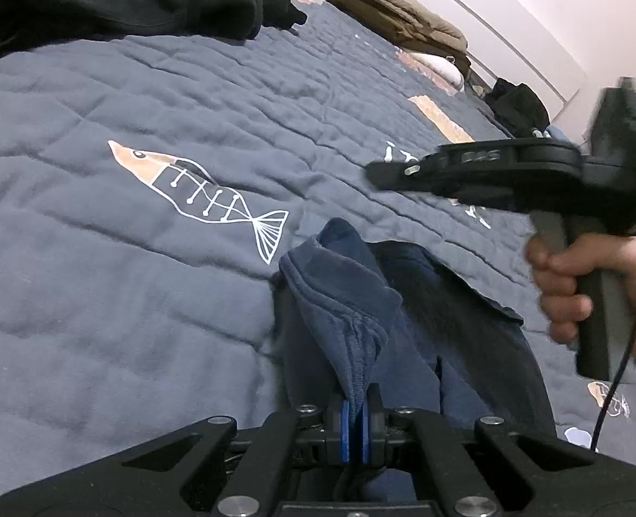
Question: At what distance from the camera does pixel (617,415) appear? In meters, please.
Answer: 0.405 m.

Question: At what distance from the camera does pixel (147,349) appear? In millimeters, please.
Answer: 168 mm.

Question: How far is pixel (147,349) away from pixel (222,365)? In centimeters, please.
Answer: 3.7 cm.

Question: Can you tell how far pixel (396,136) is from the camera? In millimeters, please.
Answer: 552 mm.

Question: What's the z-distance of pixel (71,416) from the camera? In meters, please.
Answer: 0.129 m.

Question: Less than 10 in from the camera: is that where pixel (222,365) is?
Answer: Yes.

